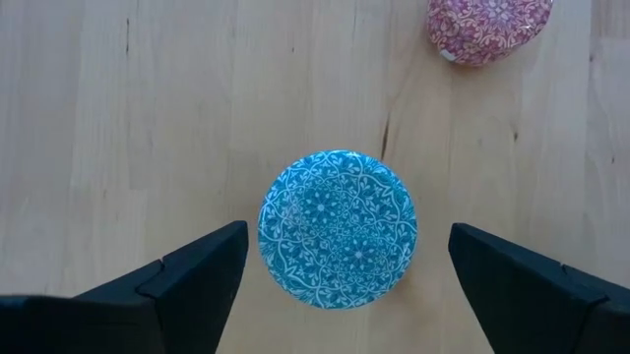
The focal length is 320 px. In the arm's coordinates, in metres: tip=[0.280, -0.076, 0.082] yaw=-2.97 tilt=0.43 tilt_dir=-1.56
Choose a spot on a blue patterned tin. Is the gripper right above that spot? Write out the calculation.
Blue patterned tin: at (337, 228)
Spot straight below the gripper: (343, 233)
Gap right in the image ≈ -0.002 m
Gap up in the image ≈ 0.002 m
Image right, in the arm's axes = (cos(yaw), sin(yaw)) = (cos(-2.97), sin(-2.97)) = (-0.985, -0.171)
Image up, in the arm's axes = (-sin(yaw), cos(yaw)) = (0.171, -0.985)
Move = gap right × image right + gap up × image up = -0.002 × (-0.985, -0.171) + 0.002 × (0.171, -0.985) = (0.002, -0.002) m
New position = tip + move = (0.280, -0.076) + (0.002, -0.002) = (0.282, -0.078) m
Distance to move = √(0.002² + (-0.002)²) = 0.003 m
Lined up (within 0.02 m)? 0.003 < 0.02, so yes
